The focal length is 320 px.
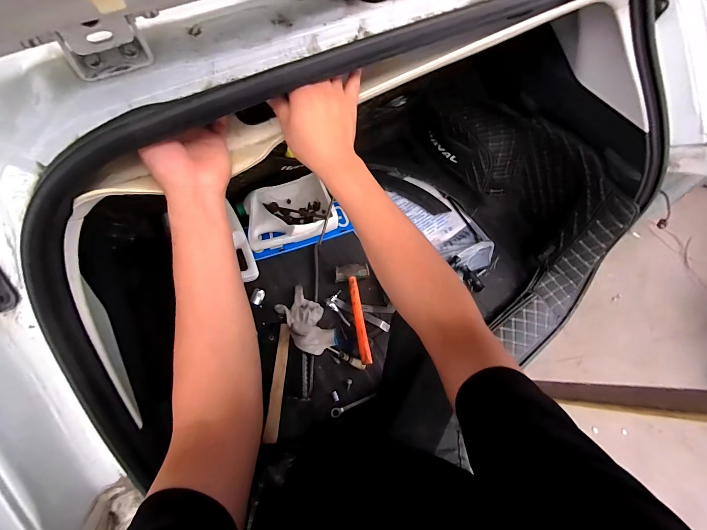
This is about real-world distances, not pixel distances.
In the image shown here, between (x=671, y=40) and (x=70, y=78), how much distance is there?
39.26 inches

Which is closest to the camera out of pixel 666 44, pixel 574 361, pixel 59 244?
pixel 59 244

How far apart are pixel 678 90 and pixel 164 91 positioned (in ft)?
3.16

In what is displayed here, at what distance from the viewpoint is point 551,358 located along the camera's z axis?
198.4cm

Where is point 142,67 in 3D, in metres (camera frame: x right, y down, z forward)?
(-0.188, -0.176, 0.283)

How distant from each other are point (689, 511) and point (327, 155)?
2.30m

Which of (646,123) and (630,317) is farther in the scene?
(630,317)

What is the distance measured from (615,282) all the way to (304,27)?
2.37m

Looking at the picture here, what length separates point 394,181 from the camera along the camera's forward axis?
4.006 feet

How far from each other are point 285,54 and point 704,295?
2.67 metres

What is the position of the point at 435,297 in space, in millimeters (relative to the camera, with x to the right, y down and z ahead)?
(90, 36, 353)

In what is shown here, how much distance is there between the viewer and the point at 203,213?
1.061 feet

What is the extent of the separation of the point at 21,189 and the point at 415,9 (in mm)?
447

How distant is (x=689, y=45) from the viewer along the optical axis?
2.084ft

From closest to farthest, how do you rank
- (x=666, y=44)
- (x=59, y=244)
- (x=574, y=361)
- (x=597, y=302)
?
(x=59, y=244) → (x=666, y=44) → (x=574, y=361) → (x=597, y=302)

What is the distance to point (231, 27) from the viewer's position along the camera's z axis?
31.3 centimetres

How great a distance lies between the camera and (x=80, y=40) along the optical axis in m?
0.23

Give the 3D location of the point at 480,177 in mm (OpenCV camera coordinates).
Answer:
(442, -306, 1120)

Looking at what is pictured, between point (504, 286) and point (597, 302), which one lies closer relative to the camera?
point (504, 286)

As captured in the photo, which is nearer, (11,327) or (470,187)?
(11,327)

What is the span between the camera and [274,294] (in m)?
0.99

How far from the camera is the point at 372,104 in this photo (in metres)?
0.98

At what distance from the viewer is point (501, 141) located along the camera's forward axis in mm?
1031
